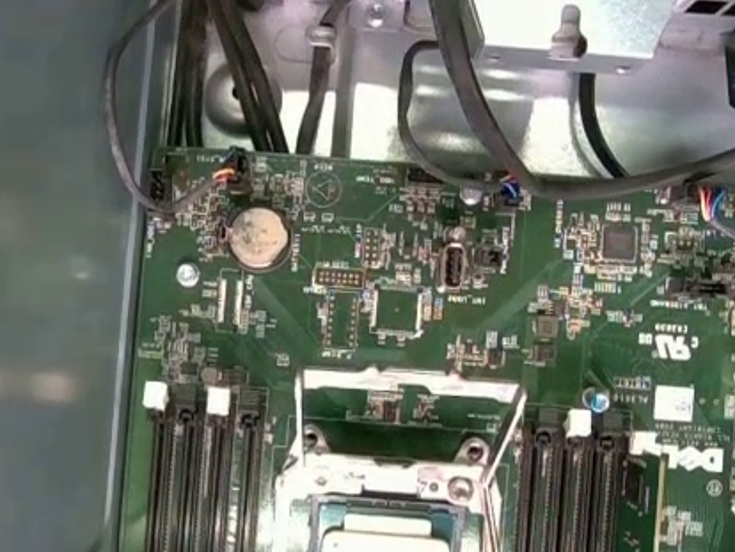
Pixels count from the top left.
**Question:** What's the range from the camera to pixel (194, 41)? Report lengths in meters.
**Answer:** 0.258 meters.

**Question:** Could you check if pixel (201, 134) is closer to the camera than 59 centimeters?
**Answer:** Yep.

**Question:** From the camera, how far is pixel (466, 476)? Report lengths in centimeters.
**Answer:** 22.6 centimeters.

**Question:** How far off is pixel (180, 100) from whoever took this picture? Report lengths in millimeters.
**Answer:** 256 millimeters.

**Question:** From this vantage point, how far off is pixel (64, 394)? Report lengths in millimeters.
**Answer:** 190 millimeters.

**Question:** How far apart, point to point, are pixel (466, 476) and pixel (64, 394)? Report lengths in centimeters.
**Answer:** 12.5 centimeters.

